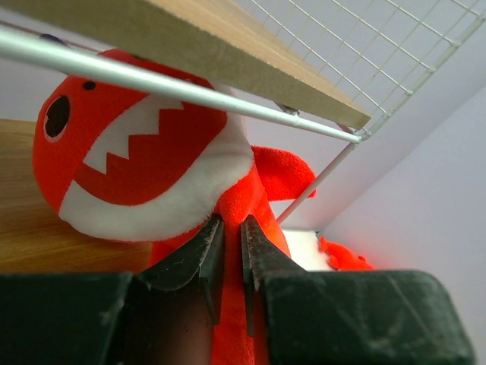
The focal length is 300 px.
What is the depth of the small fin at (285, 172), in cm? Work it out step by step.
Physical size ≈ 2.9 cm
Endpoints: (277, 149), (295, 198)
Size in pixels = sqrt((295 - 277)^2 + (198 - 149)^2) = 52 px
Distance from the camera = focal length * physical size / size in pixels = 300 * 2.9 / 52 = 16.7 cm
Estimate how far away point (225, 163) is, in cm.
13.5
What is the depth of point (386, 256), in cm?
82.6
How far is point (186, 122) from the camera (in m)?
0.129
